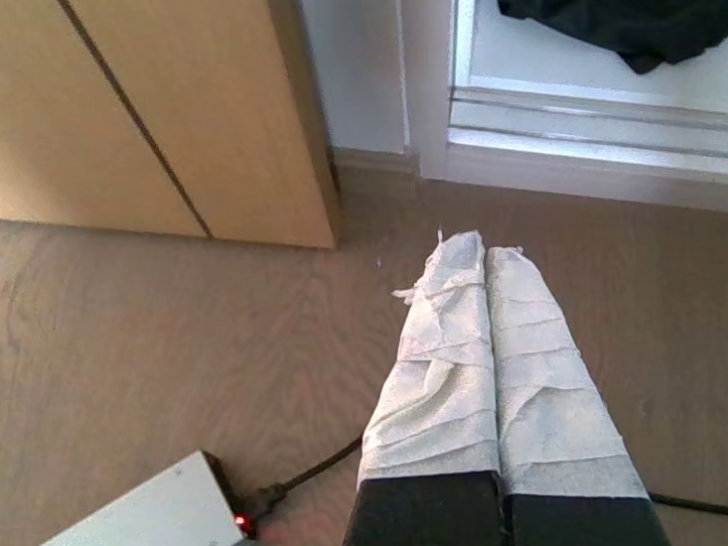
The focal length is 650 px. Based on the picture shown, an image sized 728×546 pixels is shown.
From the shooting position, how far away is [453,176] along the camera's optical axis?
0.853m

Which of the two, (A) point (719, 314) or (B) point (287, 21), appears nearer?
(B) point (287, 21)

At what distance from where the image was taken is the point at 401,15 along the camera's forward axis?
2.027 feet

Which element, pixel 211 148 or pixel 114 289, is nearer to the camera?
pixel 211 148

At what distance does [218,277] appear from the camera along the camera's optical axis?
2.706 ft

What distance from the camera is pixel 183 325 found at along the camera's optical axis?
80.0 cm

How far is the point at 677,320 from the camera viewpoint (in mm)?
744

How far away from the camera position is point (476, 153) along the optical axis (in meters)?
0.812

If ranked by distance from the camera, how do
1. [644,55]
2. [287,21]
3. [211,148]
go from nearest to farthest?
[287,21] < [211,148] < [644,55]

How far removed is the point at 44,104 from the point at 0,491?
0.429m

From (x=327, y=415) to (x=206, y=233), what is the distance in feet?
0.887

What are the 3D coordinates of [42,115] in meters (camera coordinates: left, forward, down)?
(0.301, 0.632, -0.148)

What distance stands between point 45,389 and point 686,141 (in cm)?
83.5

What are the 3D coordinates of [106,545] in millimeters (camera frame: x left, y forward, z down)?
(251, 643, 268)

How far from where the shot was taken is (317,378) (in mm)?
756

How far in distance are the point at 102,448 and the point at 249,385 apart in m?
0.176

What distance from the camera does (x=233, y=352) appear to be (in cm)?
77.9

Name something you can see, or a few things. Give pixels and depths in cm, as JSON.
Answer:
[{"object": "beige wooden cabinet", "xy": [76, 70], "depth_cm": 56.8}, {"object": "door track", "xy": [673, 118], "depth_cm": 79.2}]
